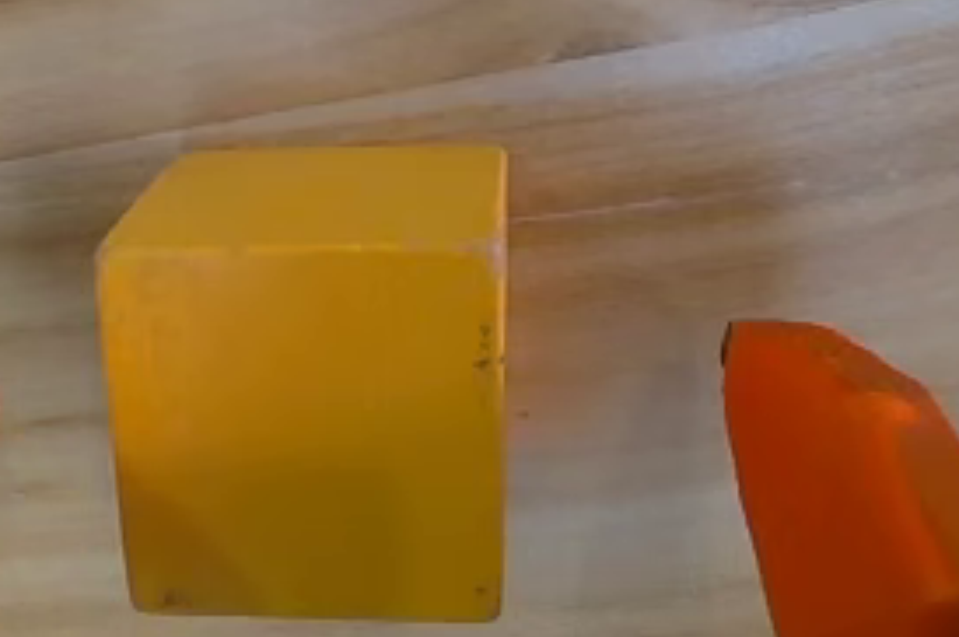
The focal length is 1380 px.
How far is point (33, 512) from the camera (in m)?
0.18
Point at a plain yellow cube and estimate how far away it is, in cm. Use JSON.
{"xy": [299, 299], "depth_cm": 12.2}
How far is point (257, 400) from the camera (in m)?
0.13
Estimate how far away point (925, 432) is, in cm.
12.0
